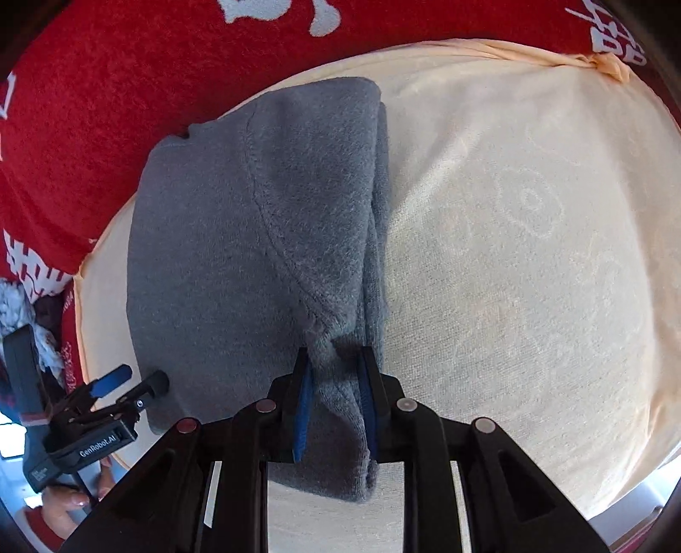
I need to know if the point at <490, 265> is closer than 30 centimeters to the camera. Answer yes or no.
yes
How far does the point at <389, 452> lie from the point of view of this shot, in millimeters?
The camera is 66 millimeters from the point at <389, 452>.
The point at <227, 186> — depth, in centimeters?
16.2 centimeters from the camera.
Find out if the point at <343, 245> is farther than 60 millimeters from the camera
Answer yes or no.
yes
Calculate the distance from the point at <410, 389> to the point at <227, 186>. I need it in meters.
That's roughly 0.181 meters.
